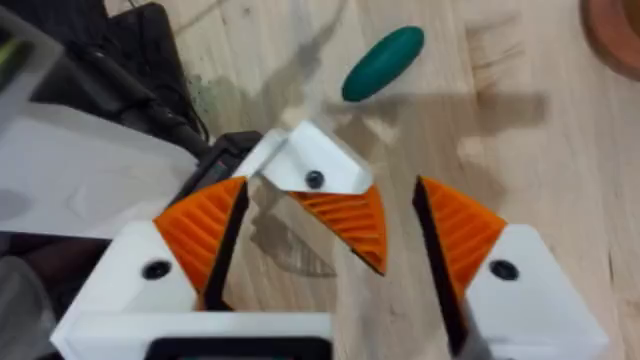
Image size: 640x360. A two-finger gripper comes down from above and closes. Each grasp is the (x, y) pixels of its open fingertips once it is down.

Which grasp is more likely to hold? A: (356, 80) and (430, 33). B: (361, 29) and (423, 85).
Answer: B

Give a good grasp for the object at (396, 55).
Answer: [[362, 46], [401, 89]]

